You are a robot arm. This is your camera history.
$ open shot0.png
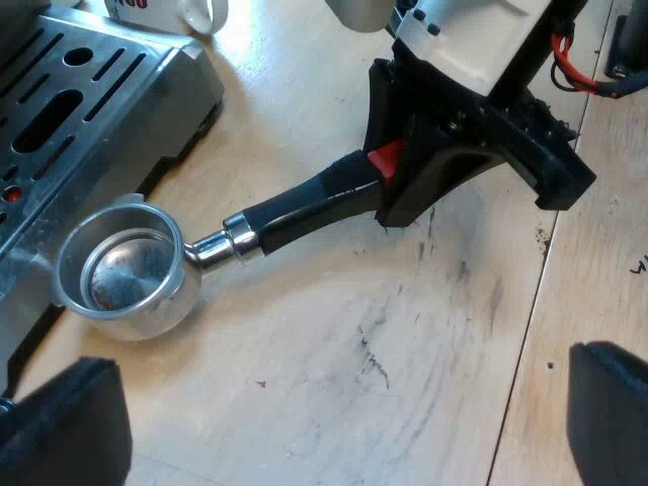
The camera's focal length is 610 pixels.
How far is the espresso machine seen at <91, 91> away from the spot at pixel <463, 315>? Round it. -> approx. 26 centimetres
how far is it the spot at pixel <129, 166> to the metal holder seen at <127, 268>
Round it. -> approx. 8 centimetres
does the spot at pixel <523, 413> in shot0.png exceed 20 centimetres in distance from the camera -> yep
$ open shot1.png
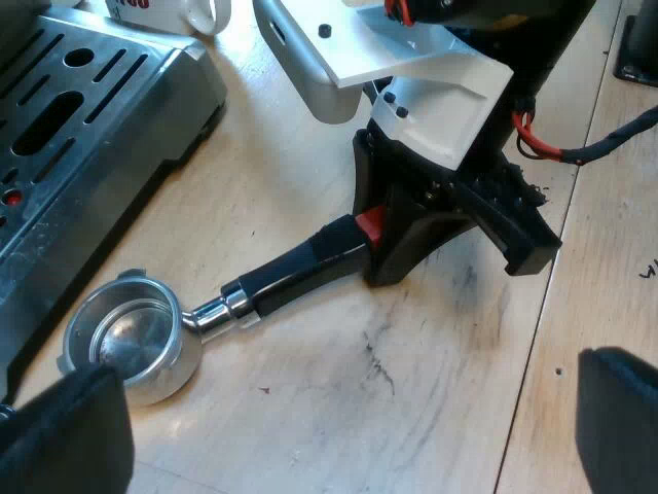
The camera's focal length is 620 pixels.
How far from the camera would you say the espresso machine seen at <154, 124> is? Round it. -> approx. 38 centimetres
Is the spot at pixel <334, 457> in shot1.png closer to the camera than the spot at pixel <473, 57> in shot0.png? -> nope
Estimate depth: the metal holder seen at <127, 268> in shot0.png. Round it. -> approx. 31 centimetres
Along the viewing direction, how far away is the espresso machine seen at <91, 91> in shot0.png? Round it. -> approx. 38 centimetres
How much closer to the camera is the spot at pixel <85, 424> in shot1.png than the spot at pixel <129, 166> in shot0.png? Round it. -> 26 centimetres
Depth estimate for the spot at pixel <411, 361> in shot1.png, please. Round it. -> approx. 34 centimetres
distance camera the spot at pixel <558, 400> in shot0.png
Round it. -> approx. 32 centimetres
